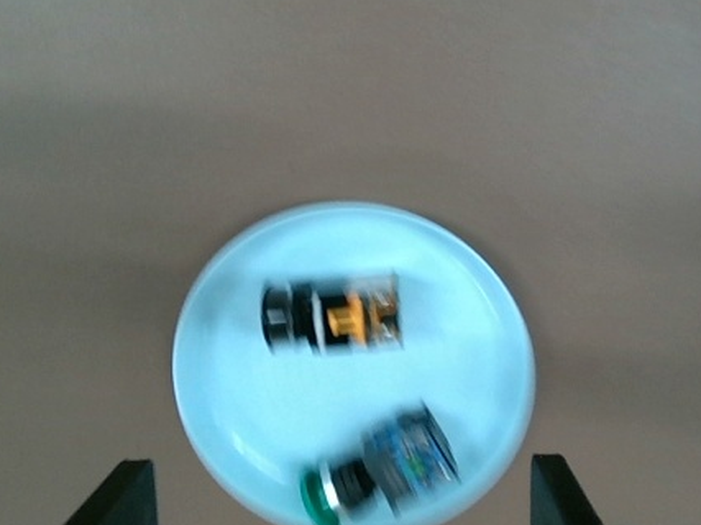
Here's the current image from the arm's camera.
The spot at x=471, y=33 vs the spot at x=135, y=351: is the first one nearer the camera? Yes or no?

Yes

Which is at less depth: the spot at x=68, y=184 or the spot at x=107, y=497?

The spot at x=107, y=497

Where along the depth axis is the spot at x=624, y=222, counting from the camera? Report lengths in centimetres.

About 31.9 centimetres

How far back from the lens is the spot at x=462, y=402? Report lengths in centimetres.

About 34.9 centimetres

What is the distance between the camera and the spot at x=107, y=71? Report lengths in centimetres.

About 31.7 centimetres

